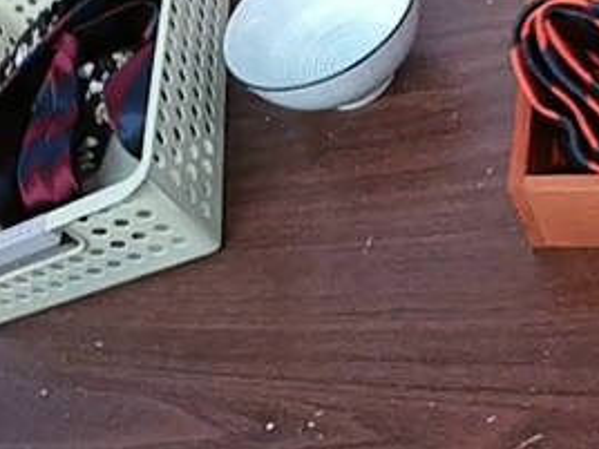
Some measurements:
Q: What's the distance from my viewpoint to the point at (x=43, y=320)?
1: 99.3 cm
2: 45.7 cm
3: 21.1 cm
A: 2
Q: Taking the point at (x=448, y=385) as the reference, how far behind it is the point at (x=197, y=101) in depth?
1: 32.0 cm
2: 22.6 cm
3: 11.3 cm
4: 16.0 cm
A: 3
Q: Compute the depth of the point at (x=43, y=190) in camera coordinates.
1: 150.5 cm
2: 44.3 cm
3: 277.3 cm
4: 81.7 cm
A: 2
Q: The point at (x=137, y=253) — depth?
1: 21.4 cm
2: 11.2 cm
3: 40.7 cm
A: 3
Q: Quick one: depth of the point at (x=150, y=56)?
1: 44.7 cm
2: 27.8 cm
3: 71.9 cm
4: 115.8 cm
A: 1
Q: What's the camera depth reading for the point at (x=329, y=278)?
1: 26.5 cm
2: 37.5 cm
A: 2
Q: What is the direct line distance between the point at (x=43, y=320) and the point at (x=137, y=253)?
1: 36.0 cm
2: 5.2 cm
3: 9.9 cm
4: 18.9 cm
A: 3
Q: How far is the point at (x=329, y=278) away from the point at (x=197, y=101)?
1: 13.3 cm
2: 6.3 cm
A: 1
